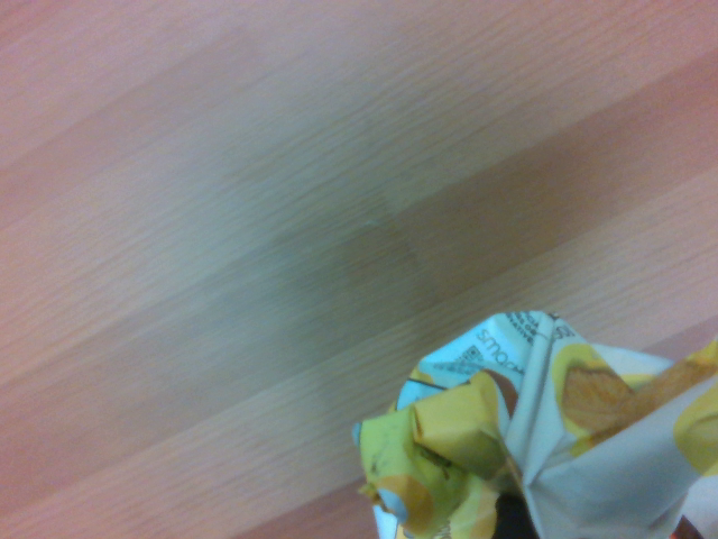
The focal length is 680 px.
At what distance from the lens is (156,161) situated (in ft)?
0.627

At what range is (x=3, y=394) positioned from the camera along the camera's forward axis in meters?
0.209

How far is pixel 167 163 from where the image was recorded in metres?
0.191

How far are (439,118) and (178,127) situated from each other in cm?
7.2

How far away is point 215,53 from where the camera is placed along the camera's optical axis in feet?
0.605

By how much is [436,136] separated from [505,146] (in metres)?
0.019

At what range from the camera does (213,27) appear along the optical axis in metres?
0.183

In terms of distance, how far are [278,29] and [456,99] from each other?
0.051 metres

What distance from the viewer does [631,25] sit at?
176 mm

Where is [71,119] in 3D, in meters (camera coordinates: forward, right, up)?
(0.191, -0.080, 0.040)

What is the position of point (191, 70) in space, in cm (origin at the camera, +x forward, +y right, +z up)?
(18.5, -4.6, 5.2)

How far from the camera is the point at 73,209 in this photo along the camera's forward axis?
0.643 ft

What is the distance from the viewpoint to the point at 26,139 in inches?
7.59

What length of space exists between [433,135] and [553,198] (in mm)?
37
